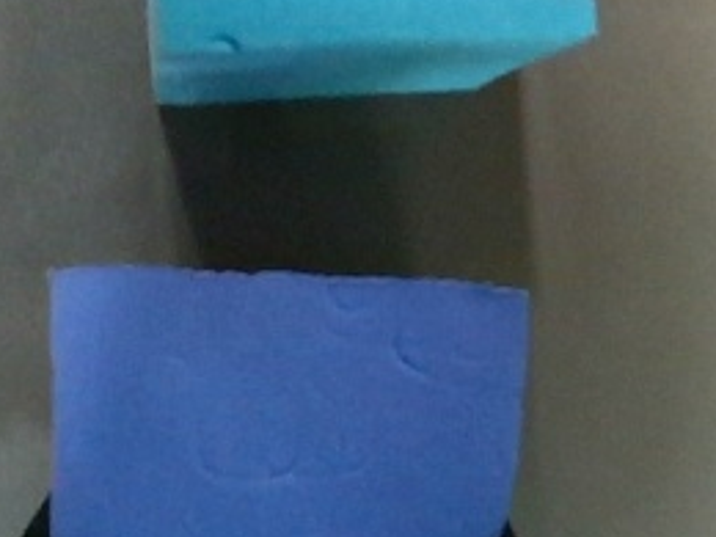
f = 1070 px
Input: Estimate the true distance between pixel 274,207 and pixel 607,97. [cm] Write numbers in words.
Output: seven centimetres
Input: How far is pixel 582,397 from pixel 441,251? [cm] Write numbers in words.
Output: four centimetres
Input: Range to pixel 274,207? [cm] Write numbers in words.
Output: nineteen centimetres
Input: Give me the depth of pixel 216,331. [cm] Write numbers in words.
Output: thirteen centimetres
Input: Pixel 408,298 or pixel 582,397: which one is nearer the camera?
Output: pixel 408,298
Input: What's the z-distance of pixel 607,97 from the camera? [cm] Write numbers in words.
Output: twenty centimetres
Input: Now find how far pixel 543,315 is from pixel 408,298. [cm] Write numbers in words.
Output: seven centimetres
